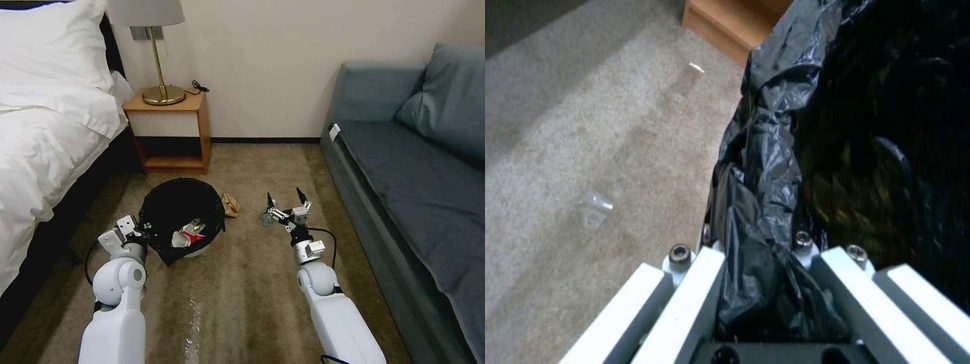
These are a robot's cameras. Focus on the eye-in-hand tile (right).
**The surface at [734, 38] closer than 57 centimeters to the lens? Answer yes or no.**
no

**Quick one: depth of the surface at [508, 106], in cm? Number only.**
46.3

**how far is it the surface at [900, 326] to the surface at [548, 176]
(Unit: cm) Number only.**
51.6

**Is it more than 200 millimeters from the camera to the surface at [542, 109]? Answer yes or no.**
yes

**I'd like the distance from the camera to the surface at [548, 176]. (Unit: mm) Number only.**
431

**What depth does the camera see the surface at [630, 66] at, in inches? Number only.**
24.7

